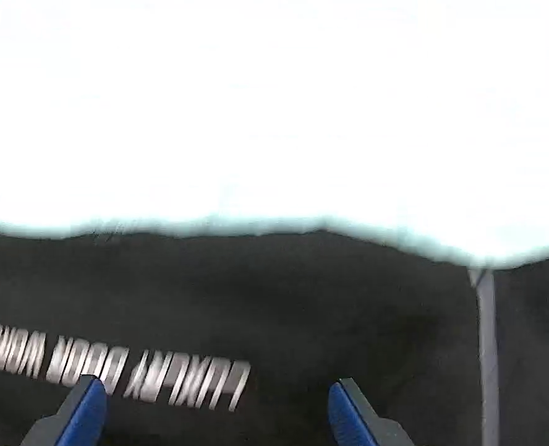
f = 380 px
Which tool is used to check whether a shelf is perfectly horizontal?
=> A spirit level
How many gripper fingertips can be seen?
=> Two fingertips
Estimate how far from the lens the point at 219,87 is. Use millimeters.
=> 303mm
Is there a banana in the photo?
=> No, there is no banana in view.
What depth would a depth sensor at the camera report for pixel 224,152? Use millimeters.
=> 274mm
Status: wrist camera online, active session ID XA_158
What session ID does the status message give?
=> The session ID is XA_158.
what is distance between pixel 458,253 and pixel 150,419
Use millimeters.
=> 208mm
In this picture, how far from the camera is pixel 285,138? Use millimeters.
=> 277mm
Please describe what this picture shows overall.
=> Dark, fabric-like material with blurry white lettering fills the lower part of the view, and a very bright white area with a pale mint edge fills the upper part. Two blue and grey gripper tips poke in from the bottom. A thin grey strip runs down the dark material on the right.
